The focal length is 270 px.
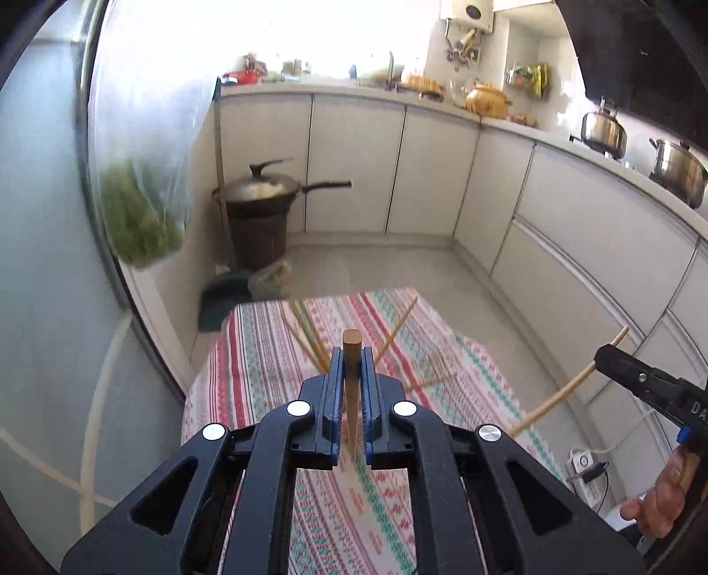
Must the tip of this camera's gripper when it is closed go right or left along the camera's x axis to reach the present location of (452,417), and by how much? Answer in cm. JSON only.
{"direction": "right", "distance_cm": 17.1}

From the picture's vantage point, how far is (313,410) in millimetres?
80

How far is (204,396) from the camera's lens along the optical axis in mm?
397

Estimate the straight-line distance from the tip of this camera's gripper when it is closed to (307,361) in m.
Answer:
0.377

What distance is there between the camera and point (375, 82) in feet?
3.895

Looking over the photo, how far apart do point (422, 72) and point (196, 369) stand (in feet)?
6.325

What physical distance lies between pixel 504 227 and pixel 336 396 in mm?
1175

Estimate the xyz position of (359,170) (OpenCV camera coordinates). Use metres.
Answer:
(0.022, -0.524, 1.129)

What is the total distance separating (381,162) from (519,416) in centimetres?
109.5

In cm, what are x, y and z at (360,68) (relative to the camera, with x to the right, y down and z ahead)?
(3.4, -119.3, 111.9)

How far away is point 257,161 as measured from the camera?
1008 mm

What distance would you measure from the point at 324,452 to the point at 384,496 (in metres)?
0.349

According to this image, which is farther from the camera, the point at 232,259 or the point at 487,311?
the point at 487,311

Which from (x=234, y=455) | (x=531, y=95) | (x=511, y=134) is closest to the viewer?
(x=234, y=455)

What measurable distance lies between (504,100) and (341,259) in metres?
1.143

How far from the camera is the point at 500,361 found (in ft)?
2.839

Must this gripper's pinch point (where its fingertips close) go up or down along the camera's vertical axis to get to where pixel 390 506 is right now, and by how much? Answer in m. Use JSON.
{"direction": "down", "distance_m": 0.271}

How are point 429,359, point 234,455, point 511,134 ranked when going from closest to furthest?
point 234,455 < point 429,359 < point 511,134

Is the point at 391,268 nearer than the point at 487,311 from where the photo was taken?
No

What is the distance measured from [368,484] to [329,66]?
1864 mm

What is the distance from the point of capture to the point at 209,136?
84.3 centimetres

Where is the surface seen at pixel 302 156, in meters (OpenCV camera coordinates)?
(-0.218, -0.559, 1.040)

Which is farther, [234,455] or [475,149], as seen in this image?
[475,149]

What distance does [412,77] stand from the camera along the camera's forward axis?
3.547 ft

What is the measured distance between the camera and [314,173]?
1102 millimetres

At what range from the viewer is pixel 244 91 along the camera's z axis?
80.4 cm

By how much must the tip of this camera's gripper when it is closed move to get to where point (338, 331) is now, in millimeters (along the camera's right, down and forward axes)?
(-32, 53, 420)
